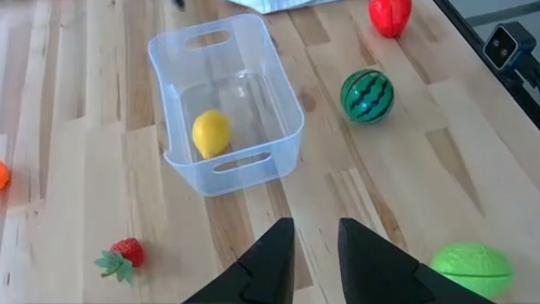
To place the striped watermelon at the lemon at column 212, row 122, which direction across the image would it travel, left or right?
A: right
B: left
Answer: B
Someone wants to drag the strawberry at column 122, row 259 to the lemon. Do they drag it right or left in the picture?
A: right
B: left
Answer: A
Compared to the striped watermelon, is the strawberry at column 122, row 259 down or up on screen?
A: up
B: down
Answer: B
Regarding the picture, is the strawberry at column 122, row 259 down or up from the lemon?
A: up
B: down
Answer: B
